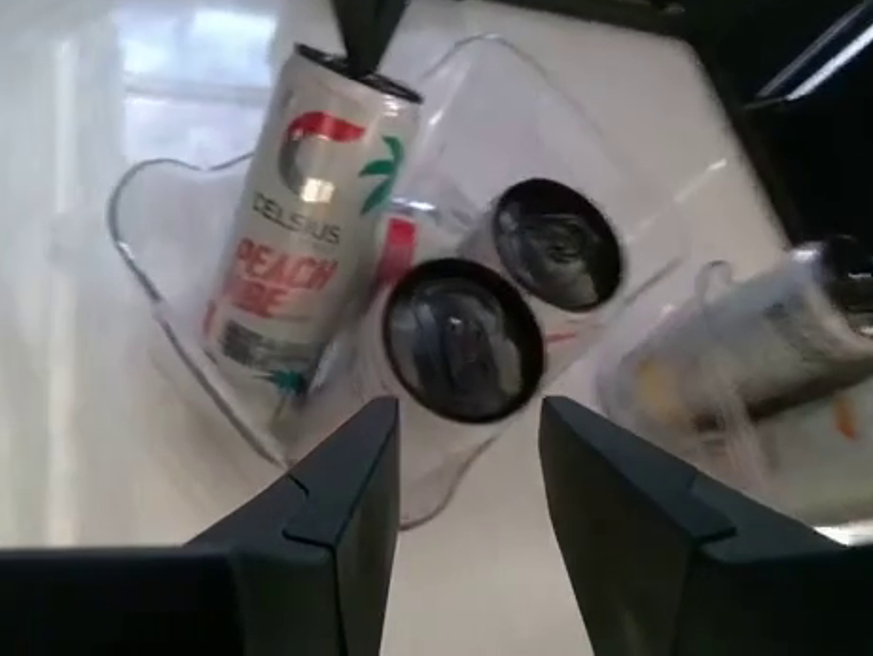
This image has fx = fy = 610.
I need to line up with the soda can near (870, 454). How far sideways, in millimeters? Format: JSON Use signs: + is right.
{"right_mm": 175}

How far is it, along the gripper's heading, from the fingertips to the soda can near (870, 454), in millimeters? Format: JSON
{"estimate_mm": 118}

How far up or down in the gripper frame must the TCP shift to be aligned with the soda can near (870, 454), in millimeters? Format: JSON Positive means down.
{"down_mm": 85}

